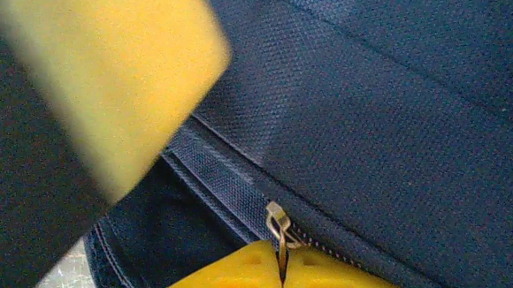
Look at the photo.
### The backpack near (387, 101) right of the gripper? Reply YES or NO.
YES

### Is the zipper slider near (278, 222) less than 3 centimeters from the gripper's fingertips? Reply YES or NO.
YES

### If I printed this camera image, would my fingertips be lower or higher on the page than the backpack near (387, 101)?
lower

